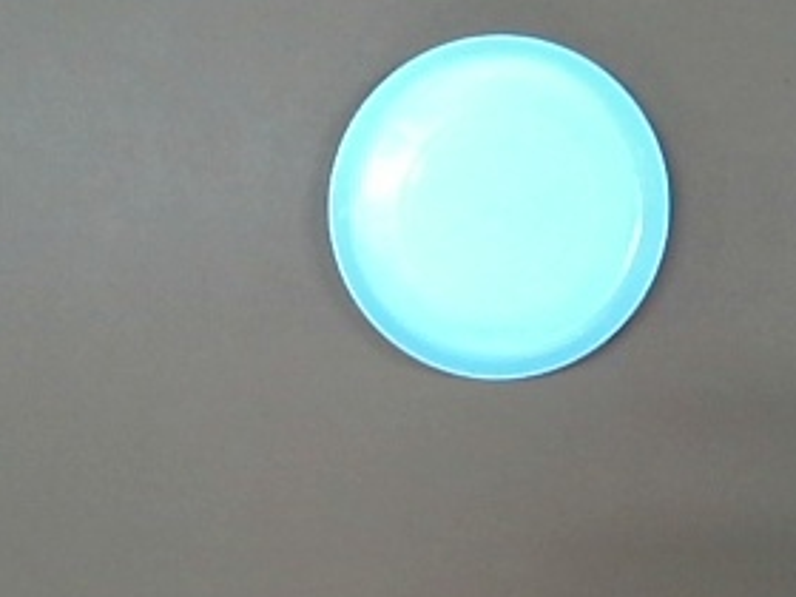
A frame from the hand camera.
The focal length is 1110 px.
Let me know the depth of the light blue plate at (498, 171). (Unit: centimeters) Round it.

61 cm

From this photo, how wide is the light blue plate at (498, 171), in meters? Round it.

0.18 m

